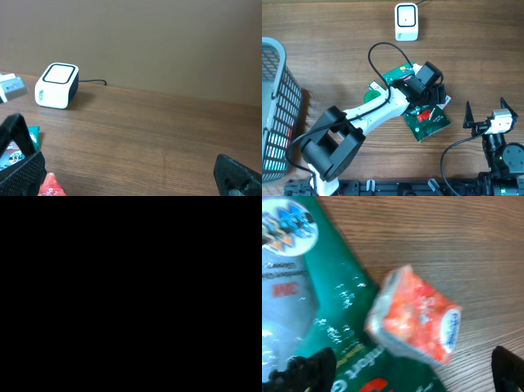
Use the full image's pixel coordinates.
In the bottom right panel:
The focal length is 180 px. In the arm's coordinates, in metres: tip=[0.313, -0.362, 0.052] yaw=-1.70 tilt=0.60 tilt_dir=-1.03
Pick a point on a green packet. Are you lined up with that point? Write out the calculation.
Green packet: pixel (321, 331)
Where the gripper would land if lowered vertically: (395, 341)
Offset right in the image ≈ -0.043 m
Offset up in the image ≈ 0.005 m
Image right, in the arm's axes = (cos(yaw), sin(yaw)) = (cos(-1.70), sin(-1.70)) = (-0.129, -0.992)
Image up, in the arm's axes = (-sin(yaw), cos(yaw)) = (0.992, -0.129)
Move = offset right × image right + offset up × image up = -0.043 × (-0.129, -0.992) + 0.005 × (0.992, -0.129) = (0.011, 0.042) m
Target = tip + move = (0.313, -0.362) + (0.011, 0.042) = (0.324, -0.320) m
Distance to move = √(0.011² + 0.042²) = 0.043 m
Lined up (within 0.02 m)? 0.043 ≥ 0.02, so no
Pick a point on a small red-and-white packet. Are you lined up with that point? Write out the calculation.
Small red-and-white packet: pixel (415, 325)
Where the gripper would land if lowered vertically: (395, 341)
Offset right in the image ≈ 0.016 m
Offset up in the image ≈ 0.009 m
Image right, in the arm's axes = (cos(yaw), sin(yaw)) = (cos(-1.70), sin(-1.70)) = (-0.129, -0.992)
Image up, in the arm's axes = (-sin(yaw), cos(yaw)) = (0.992, -0.129)
Move = offset right × image right + offset up × image up = 0.016 × (-0.129, -0.992) + 0.009 × (0.992, -0.129) = (0.007, -0.017) m
Target = tip + move = (0.313, -0.362) + (0.007, -0.017) = (0.320, -0.379) m
Distance to move = √(0.007² + (-0.017)²) = 0.018 m
Lined up (within 0.02 m)? 0.018 < 0.02, so yes
